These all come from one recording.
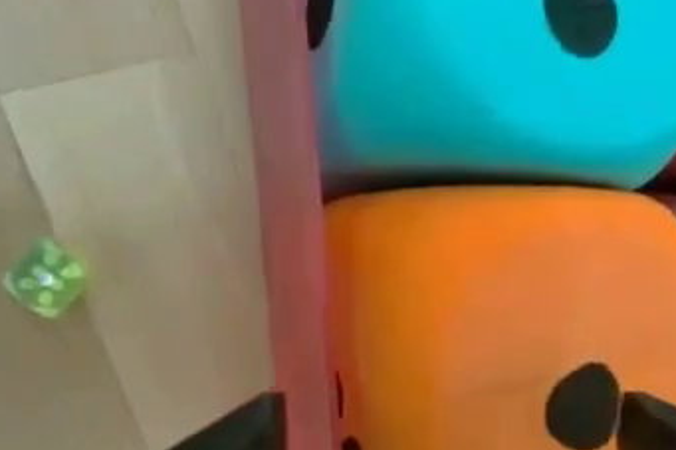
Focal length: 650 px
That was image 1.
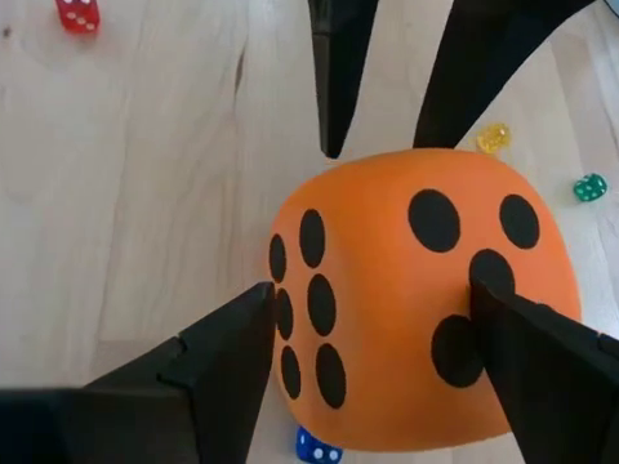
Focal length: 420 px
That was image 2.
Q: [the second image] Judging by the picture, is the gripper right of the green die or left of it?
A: Left.
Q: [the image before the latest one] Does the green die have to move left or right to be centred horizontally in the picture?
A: Right.
